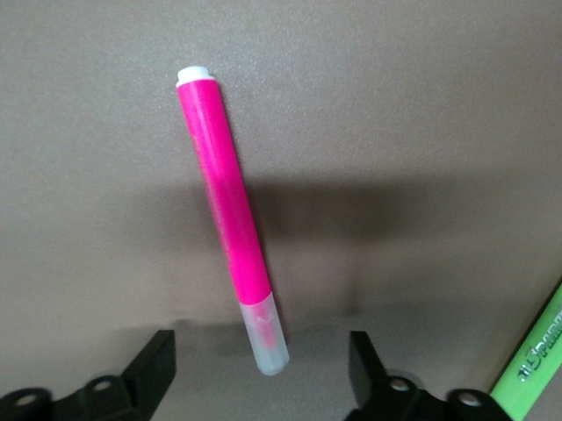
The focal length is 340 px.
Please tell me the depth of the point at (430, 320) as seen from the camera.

0.161 m

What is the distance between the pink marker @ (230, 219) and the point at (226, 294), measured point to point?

0.039 m

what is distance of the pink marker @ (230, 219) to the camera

0.138 m

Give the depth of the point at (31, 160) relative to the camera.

0.140 m

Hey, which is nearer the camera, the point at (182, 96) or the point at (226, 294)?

The point at (182, 96)

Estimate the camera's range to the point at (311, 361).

0.164 m

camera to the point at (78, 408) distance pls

0.101 m

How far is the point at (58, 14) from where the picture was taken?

0.128 m

